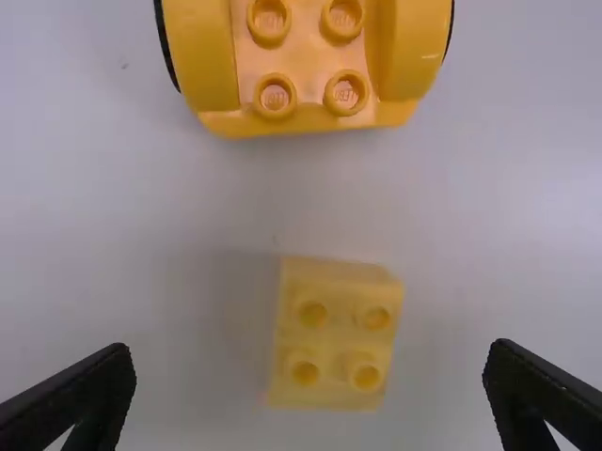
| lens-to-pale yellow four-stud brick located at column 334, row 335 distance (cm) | 10 |
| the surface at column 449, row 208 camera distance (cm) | 11 |
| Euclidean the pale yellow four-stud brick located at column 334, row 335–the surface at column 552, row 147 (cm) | 9 |
